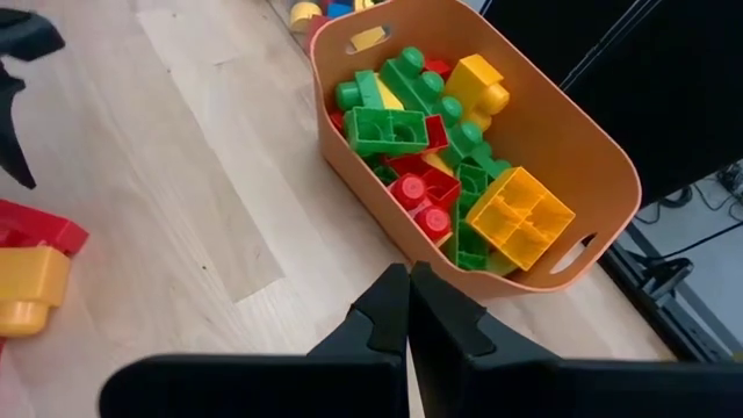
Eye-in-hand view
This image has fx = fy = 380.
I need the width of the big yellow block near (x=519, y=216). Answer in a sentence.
The true width of the big yellow block near (x=519, y=216) is 7.0 cm.
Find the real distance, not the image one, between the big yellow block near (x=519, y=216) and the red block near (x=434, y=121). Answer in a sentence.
The big yellow block near (x=519, y=216) and the red block near (x=434, y=121) sit about 11.5 cm from each other.
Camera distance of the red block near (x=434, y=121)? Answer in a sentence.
Relative to the camera, the red block near (x=434, y=121) sits at a depth of 34.8 cm.
